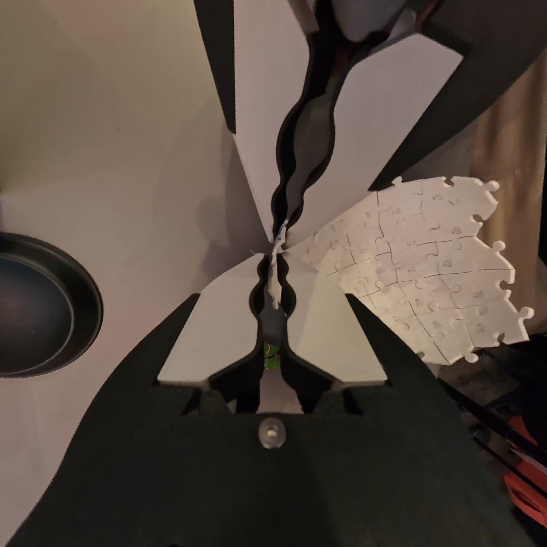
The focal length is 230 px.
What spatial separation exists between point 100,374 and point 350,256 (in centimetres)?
20.0

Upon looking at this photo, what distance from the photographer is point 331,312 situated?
8.5 centimetres

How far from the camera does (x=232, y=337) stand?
2.96 inches

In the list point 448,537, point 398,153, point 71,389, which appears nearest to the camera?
point 448,537

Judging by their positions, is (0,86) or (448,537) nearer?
(448,537)

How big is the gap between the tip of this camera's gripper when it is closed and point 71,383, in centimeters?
16.4

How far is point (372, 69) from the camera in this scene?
63 millimetres

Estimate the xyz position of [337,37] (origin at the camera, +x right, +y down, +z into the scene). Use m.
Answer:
(0.023, -0.084, 0.082)

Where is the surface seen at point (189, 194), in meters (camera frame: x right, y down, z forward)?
(-0.056, -0.052, 0.151)

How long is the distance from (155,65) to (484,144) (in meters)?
0.298

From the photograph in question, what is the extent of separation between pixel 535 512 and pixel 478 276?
9.281 feet

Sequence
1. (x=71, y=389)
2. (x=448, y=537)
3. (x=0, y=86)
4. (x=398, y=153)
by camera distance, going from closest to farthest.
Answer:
(x=448, y=537), (x=398, y=153), (x=0, y=86), (x=71, y=389)

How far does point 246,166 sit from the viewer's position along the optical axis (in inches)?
3.93

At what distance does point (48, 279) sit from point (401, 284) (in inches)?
8.91

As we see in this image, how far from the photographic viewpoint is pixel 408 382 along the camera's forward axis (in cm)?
6.2

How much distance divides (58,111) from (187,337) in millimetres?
149

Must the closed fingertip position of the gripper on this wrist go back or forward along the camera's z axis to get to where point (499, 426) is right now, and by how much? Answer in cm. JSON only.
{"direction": "forward", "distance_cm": 38.7}

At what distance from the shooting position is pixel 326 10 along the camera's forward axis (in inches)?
2.87

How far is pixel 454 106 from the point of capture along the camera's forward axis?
63 mm

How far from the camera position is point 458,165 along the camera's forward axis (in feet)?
0.663

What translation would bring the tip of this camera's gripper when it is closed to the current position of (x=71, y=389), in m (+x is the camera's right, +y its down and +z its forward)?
(-0.140, 0.090, 0.016)

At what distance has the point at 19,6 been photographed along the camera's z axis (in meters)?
0.112

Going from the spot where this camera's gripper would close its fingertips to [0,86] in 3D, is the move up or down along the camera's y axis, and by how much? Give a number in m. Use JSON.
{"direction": "up", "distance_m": 0.085}

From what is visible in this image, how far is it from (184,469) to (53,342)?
14.9 centimetres

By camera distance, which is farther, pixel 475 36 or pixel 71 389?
pixel 71 389

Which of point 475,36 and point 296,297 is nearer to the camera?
point 475,36

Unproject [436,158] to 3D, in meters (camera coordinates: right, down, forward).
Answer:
(0.139, -0.098, 0.195)
